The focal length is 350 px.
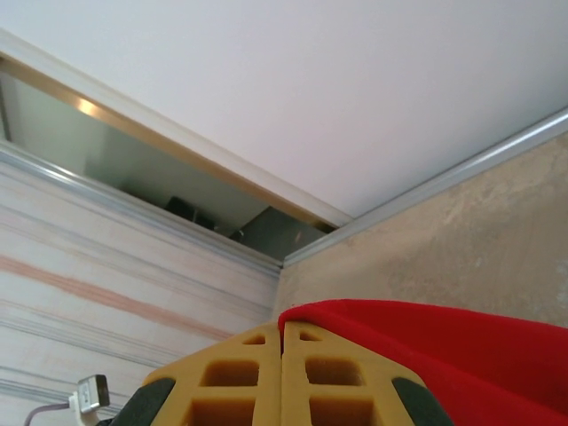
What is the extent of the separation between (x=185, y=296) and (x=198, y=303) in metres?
0.042

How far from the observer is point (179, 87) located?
68.4 centimetres

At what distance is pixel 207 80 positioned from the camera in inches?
25.80

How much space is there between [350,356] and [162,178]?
381.9 cm

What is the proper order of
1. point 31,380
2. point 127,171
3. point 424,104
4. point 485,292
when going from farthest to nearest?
point 127,171 → point 31,380 → point 424,104 → point 485,292

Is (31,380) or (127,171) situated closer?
(31,380)

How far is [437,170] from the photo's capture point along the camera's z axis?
730 millimetres

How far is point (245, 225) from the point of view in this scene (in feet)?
13.706

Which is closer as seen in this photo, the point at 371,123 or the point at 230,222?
the point at 371,123

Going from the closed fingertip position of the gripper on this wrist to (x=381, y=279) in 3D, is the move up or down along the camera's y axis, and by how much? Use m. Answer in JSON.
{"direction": "down", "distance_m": 0.097}

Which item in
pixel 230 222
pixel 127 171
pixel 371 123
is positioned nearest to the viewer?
pixel 371 123

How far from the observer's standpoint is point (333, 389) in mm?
60

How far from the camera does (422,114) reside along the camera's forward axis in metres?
0.622

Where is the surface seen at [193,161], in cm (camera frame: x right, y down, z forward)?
(-22.0, -12.3, 86.5)

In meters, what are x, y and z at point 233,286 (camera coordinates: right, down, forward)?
(-0.142, 0.222, 1.032)

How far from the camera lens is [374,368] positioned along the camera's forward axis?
67mm

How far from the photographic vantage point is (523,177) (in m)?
0.505

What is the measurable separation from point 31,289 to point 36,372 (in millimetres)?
177

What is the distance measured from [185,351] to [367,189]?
62.0 centimetres

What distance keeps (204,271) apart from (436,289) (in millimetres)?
652

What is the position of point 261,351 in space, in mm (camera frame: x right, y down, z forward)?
(-4, 30, 73)

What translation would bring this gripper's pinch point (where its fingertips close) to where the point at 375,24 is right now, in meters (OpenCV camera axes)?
(0.136, -0.306, 0.413)

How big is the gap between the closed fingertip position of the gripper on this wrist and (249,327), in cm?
96.9

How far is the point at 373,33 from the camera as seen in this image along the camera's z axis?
51.8 cm

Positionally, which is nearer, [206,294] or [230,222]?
[206,294]

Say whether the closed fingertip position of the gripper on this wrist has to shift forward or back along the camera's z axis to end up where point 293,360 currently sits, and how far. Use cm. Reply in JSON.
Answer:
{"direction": "back", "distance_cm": 2.4}

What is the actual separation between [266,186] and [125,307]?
18.33 inches
